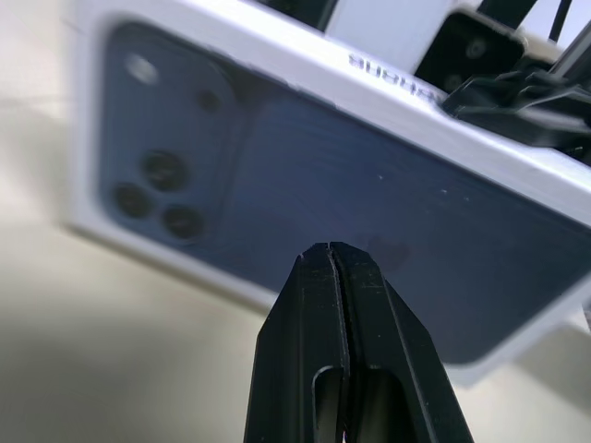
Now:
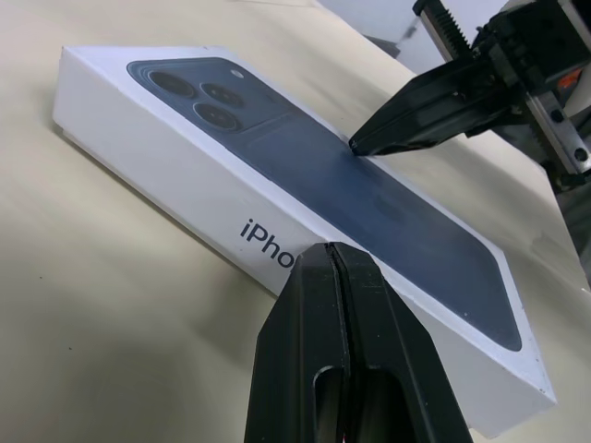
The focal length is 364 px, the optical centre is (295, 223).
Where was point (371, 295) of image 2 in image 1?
on the gripper
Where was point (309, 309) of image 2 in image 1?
on the gripper
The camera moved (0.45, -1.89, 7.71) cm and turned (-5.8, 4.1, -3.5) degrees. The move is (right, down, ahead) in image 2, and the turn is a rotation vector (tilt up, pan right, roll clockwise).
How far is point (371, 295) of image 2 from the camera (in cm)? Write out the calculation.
Same point in image 1: it moves with the camera, so can't triangulate
Depth by eye ~ 6.9 cm
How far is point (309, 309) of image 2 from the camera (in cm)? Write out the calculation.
Same point in image 1: it moves with the camera, so can't triangulate
Depth by eye ~ 6.5 cm
